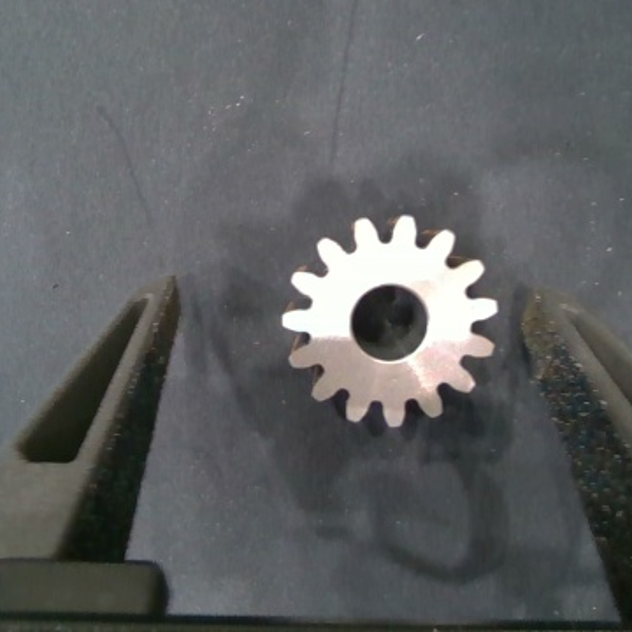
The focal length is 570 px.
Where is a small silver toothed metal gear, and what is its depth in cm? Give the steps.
Location: (357, 353)
Endpoints: (381, 405), (397, 220)
Span in pixels = sqrt((397 - 381)^2 + (405 - 220)^2) = 186 px
Actual span: about 3.8 cm
Depth = focal length * actual span / span in pixels = 570 * 3.8 / 186 = 11.6 cm
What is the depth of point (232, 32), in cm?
12.8
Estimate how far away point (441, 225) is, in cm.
13.2
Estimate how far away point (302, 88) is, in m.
0.129
